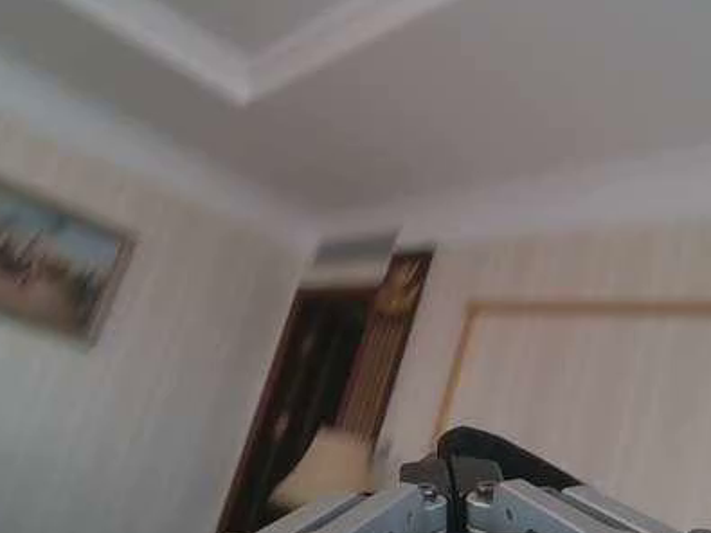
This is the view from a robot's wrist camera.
Input: Could you estimate how far the spot at [171, 240] is from the camera? Reply in plain English.
Output: About 12.5 feet from the camera.
Input: Find a framed painting. Give the pixel, then the depth in feet. If it isn't there, say can't see it.
Output: [24, 252], 11.2 feet
Input: Could you estimate how far the spot at [112, 274] is from the camera? Reply in plain English.
Output: Estimated at 11.9 feet.
